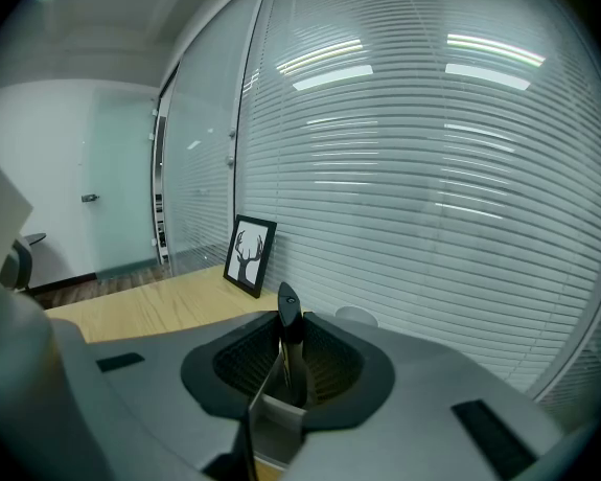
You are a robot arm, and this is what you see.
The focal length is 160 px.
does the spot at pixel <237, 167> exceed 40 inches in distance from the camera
no

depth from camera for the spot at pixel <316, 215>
14.5 inches

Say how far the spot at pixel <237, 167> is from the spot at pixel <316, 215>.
12.3 inches

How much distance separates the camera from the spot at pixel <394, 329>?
12.1 inches

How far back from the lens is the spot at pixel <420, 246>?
10.2 inches

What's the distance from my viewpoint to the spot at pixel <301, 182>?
14.6 inches

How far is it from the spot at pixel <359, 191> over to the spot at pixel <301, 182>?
5.6 inches

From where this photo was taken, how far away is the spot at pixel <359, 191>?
12.0 inches

